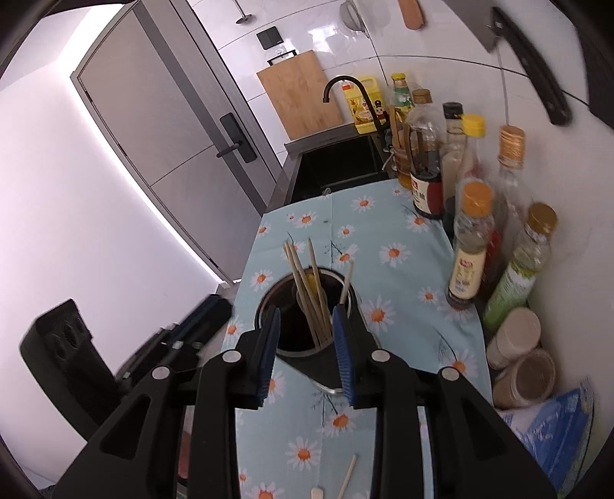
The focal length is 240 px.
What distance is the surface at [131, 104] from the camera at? The surface at [131, 104] sits about 0.825 meters away.
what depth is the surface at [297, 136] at Roughly 0.964 meters.
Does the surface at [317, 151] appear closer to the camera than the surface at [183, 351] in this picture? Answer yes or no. No.
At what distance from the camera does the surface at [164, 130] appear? I'd estimate 0.978 meters.
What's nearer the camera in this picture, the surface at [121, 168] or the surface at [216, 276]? The closer one is the surface at [121, 168].
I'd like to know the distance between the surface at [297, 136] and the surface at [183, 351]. Best guess: 1.028 meters.
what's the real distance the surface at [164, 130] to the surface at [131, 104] It's about 0.292 meters.
